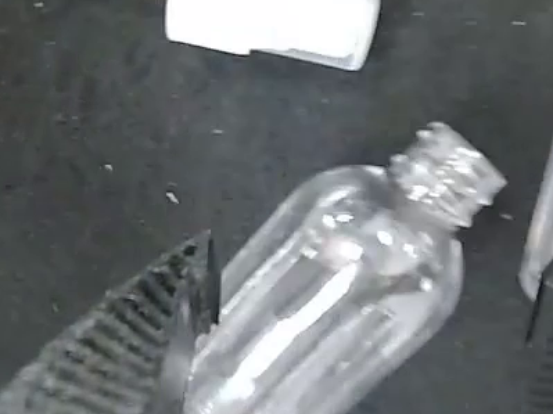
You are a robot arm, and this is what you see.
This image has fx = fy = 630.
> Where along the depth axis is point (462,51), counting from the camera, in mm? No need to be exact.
141 mm
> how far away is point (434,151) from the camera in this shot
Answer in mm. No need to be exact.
143 mm
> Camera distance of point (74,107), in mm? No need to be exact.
160 mm
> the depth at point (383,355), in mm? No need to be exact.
164 mm
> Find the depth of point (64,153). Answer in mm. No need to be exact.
165 mm
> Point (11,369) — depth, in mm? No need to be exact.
191 mm
